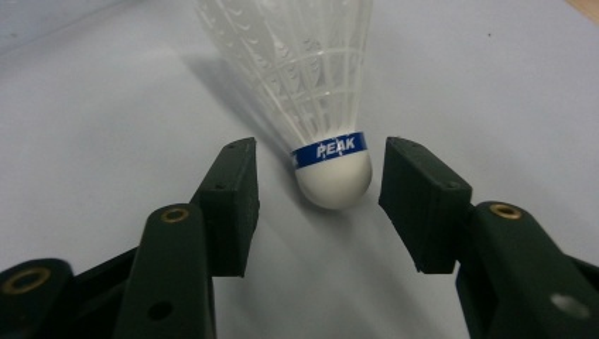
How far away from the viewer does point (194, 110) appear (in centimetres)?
12.3

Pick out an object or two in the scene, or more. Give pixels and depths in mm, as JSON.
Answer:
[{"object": "shuttlecock", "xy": [321, 120], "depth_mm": 93}]

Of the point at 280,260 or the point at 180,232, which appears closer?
the point at 180,232

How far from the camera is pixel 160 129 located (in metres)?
0.119

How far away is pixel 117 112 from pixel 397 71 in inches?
4.66

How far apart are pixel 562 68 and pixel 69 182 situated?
21.8cm

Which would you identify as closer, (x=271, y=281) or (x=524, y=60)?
(x=271, y=281)

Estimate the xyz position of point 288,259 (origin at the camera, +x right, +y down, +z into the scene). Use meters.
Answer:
(-0.004, 0.031, 0.107)

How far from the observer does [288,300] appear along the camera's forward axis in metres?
0.103

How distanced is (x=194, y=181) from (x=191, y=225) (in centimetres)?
5.0

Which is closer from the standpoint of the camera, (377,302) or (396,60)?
(377,302)

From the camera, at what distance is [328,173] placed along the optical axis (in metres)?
0.090

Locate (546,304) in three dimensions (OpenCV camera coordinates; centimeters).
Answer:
(3.7, 2.0, 4.6)

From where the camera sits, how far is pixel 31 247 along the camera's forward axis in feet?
0.334

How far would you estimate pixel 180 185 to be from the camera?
0.112 m

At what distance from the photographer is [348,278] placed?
0.349 ft

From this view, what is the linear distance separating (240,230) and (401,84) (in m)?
0.099

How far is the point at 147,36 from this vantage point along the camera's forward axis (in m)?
0.132
